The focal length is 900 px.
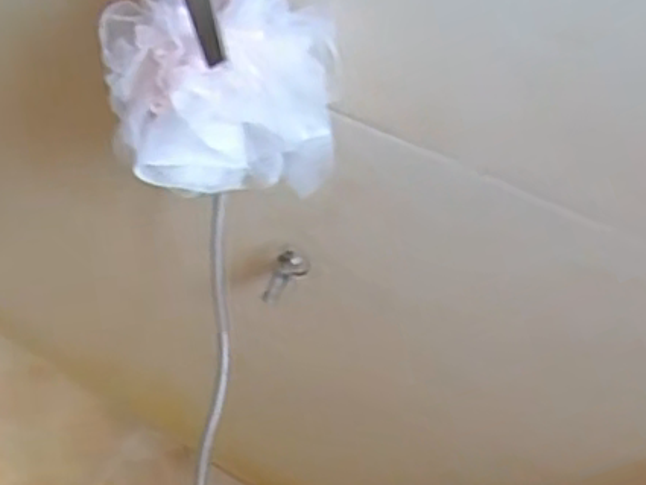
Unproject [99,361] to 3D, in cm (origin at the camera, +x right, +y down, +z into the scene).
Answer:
(-39.8, 21.2, 158.1)

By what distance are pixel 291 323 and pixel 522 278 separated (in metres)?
0.326

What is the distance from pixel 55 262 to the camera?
1540 millimetres

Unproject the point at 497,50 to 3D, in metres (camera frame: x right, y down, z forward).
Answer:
(0.158, -0.175, 0.833)

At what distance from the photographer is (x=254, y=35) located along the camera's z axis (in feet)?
2.497

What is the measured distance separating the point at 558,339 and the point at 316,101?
16.40 inches

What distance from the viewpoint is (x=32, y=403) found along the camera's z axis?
4.922ft

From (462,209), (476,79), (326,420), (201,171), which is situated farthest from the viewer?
(326,420)

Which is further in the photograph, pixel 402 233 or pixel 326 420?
pixel 326 420

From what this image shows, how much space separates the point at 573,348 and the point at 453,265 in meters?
0.164

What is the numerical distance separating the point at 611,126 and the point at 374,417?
0.557 m

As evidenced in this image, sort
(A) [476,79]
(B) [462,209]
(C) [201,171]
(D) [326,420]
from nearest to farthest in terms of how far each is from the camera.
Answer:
(C) [201,171]
(A) [476,79]
(B) [462,209]
(D) [326,420]

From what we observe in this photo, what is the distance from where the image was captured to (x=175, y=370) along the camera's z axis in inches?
61.81

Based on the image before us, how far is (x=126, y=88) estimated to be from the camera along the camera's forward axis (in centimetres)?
75.9

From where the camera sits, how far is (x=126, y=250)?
4.981 feet

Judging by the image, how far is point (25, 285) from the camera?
1.566 meters

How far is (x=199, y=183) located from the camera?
2.487ft

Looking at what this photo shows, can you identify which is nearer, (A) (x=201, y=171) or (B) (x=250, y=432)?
(A) (x=201, y=171)

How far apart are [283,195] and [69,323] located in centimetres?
77.6

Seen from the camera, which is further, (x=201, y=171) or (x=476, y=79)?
(x=476, y=79)

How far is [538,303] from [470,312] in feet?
0.251

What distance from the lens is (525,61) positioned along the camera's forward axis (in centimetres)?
83.8

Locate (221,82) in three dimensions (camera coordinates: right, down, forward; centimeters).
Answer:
(-8.3, -13.1, 73.0)
